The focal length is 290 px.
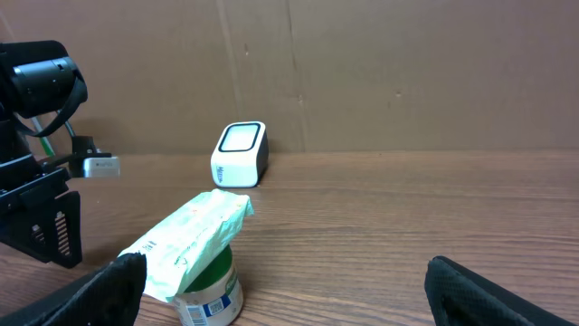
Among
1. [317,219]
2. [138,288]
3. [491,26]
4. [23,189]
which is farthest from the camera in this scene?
[491,26]

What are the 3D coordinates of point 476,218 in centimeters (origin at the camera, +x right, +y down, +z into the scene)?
(24.7, 7.4, 38.0)

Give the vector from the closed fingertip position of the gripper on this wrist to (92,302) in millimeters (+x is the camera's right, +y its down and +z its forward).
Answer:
(-47, 0, -24)

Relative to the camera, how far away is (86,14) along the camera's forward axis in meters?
0.67

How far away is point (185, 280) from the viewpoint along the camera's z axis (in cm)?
22.2

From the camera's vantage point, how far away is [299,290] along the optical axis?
12.43 inches

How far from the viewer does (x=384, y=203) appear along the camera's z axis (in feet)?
1.44

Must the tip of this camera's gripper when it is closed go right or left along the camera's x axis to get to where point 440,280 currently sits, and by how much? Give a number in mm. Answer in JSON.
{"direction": "right", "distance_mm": 46}

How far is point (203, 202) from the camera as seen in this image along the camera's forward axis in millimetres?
299

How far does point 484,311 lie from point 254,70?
1.958 feet

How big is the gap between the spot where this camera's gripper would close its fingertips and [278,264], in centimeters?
27.4

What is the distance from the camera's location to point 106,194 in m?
0.59

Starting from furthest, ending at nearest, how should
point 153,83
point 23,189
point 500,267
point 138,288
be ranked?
point 153,83
point 500,267
point 23,189
point 138,288

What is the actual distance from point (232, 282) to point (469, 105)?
501mm

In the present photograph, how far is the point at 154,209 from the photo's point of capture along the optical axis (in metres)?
0.51

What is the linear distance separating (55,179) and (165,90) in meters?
0.46

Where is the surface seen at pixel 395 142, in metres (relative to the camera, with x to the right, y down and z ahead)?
(0.219, -0.039, 0.590)

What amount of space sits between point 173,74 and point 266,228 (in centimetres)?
44.8

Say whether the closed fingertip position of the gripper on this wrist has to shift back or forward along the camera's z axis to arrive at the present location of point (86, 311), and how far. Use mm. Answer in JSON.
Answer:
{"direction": "back", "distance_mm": 26}

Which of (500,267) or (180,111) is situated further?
(180,111)

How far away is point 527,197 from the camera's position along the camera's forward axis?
404 millimetres

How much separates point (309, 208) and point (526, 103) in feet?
1.36

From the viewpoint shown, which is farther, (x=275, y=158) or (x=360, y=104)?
(x=275, y=158)

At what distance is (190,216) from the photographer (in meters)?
0.28

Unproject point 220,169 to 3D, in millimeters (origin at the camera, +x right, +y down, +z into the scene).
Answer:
(-121, 14, 534)

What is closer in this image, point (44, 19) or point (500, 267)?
point (500, 267)

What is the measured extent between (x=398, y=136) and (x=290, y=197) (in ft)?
0.85
